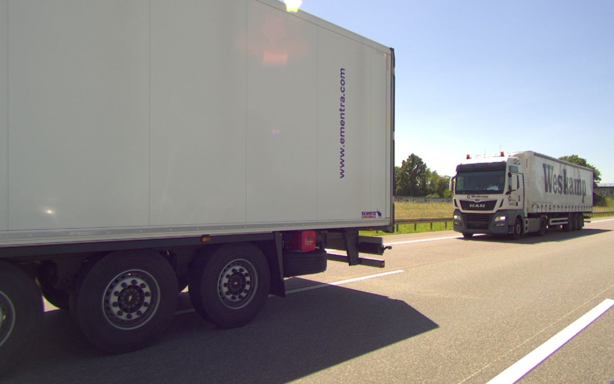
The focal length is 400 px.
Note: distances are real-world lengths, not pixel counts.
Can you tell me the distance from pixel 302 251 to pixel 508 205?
15135 millimetres

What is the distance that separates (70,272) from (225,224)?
8.38 ft

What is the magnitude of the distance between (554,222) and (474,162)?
23.0ft

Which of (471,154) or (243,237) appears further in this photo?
(471,154)

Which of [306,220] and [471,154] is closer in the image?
[306,220]

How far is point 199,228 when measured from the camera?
433 cm

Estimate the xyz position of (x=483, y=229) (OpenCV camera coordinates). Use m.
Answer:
(7.88, 1.64, 18.81)

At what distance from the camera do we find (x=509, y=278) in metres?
8.52

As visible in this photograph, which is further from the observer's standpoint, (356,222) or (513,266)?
(513,266)

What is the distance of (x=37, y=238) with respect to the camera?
3420 millimetres

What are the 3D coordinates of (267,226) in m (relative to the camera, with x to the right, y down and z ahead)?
(-0.50, 0.42, 5.04)

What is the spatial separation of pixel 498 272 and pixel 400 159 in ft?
13.6

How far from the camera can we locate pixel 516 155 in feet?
62.4

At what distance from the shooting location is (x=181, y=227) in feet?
13.7

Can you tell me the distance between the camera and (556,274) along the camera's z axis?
29.7 feet

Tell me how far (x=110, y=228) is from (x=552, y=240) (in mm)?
18577

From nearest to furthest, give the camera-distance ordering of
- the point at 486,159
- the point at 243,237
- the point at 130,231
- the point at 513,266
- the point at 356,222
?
1. the point at 130,231
2. the point at 243,237
3. the point at 356,222
4. the point at 513,266
5. the point at 486,159

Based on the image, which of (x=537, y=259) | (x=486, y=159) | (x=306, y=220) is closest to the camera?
(x=306, y=220)

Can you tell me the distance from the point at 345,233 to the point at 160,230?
11.2ft

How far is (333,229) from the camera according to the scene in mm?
6438

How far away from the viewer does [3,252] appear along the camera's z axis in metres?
3.11

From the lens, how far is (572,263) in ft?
35.6

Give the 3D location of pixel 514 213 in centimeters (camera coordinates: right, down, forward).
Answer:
(896, 92, 1834)
